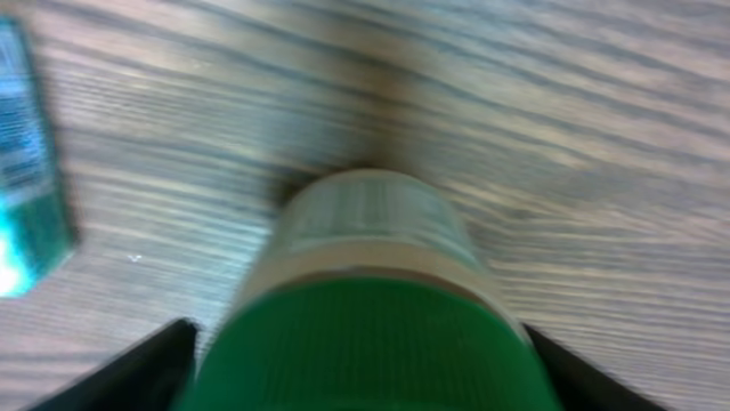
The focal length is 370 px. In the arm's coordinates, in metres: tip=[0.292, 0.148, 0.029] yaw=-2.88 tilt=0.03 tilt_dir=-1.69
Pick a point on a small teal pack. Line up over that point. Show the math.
Small teal pack: pixel (37, 235)
Spot straight below the gripper: (360, 262)
Gap right in the image ≈ -0.097 m
Gap up in the image ≈ 0.017 m
Image right, in the arm's axes = (cos(yaw), sin(yaw)) = (cos(-2.88), sin(-2.88)) = (-0.966, -0.259)
Image up, in the arm's axes = (-sin(yaw), cos(yaw)) = (0.259, -0.966)
Move = gap right * image right + gap up * image up = -0.097 * (-0.966, -0.259) + 0.017 * (0.259, -0.966) = (0.098, 0.009) m
Target = tip + move = (0.292, 0.148) + (0.098, 0.009) = (0.390, 0.157) m
Length of the move = sqrt(0.098^2 + 0.009^2) = 0.098 m
Lined up before the move (within 0.02 m)? 0.098 >= 0.02, so no
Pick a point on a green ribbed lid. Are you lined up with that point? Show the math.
Green ribbed lid: pixel (348, 343)
Spot straight below the gripper: (360, 262)
Gap right in the image ≈ -0.002 m
Gap up in the image ≈ 0.028 m (measured in the arm's xy plane; from this camera angle, the point appears below the landing spot)
Image right, in the arm's axes = (cos(yaw), sin(yaw)) = (cos(-2.88), sin(-2.88)) = (-0.966, -0.259)
Image up, in the arm's axes = (-sin(yaw), cos(yaw)) = (0.259, -0.966)
Move = gap right * image right + gap up * image up = -0.002 * (-0.966, -0.259) + 0.028 * (0.259, -0.966) = (0.009, -0.027) m
Target = tip + move = (0.292, 0.148) + (0.009, -0.027) = (0.301, 0.121) m
Length of the move = sqrt(0.009^2 + (-0.027)^2) = 0.028 m
Lined up (within 0.02 m)? 0.028 >= 0.02, so no
